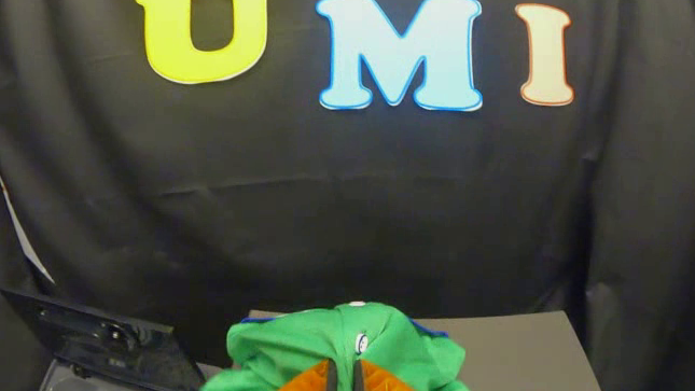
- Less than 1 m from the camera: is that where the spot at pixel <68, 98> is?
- yes
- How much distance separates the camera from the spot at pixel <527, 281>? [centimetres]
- 101.7 cm
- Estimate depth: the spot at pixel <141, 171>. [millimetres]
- 739 mm
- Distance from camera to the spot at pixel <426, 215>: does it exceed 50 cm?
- yes
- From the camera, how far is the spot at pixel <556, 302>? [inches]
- 40.9 in
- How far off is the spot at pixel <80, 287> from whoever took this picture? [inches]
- 30.2 in
